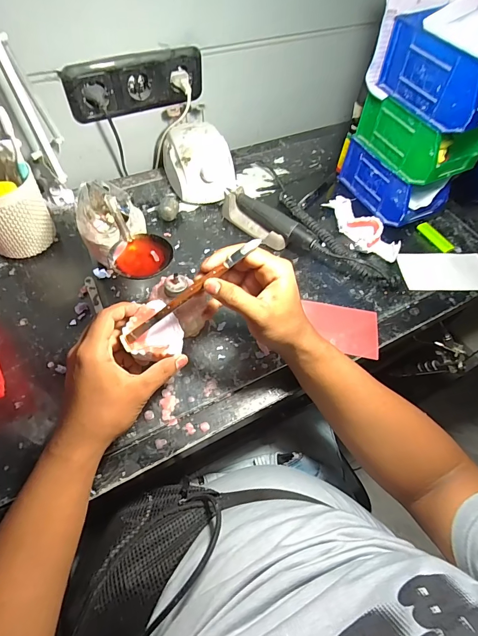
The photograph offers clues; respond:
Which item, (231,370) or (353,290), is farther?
(353,290)

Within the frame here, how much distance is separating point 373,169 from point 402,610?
1.905 ft

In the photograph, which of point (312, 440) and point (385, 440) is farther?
point (312, 440)

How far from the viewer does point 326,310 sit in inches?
19.23

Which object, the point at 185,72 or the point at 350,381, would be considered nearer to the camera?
the point at 350,381

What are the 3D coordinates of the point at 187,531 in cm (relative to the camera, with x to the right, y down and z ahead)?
(-5.5, 22.7, 36.8)

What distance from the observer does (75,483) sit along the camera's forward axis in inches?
12.14

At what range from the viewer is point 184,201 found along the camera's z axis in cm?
59.5

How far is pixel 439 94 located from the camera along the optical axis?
44.2cm

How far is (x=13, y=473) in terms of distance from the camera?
0.363m

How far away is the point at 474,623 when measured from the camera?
21.6 centimetres

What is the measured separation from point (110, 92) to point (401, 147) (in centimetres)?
45.2

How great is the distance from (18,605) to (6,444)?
15.7 cm

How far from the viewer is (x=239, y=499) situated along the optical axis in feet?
1.314

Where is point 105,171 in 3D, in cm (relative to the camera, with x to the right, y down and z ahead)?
(-24.1, -26.5, 62.6)

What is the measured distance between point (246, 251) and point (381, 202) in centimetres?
36.1

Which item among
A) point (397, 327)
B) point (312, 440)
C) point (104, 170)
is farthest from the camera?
point (104, 170)

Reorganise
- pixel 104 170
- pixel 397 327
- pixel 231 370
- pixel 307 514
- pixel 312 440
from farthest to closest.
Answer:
pixel 104 170 → pixel 312 440 → pixel 397 327 → pixel 231 370 → pixel 307 514

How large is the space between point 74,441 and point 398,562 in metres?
0.292

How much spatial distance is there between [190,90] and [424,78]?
34.3 cm

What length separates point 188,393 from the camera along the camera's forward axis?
41.8cm

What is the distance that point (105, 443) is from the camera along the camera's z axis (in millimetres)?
329

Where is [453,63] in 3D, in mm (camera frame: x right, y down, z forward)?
(257, -305, 415)
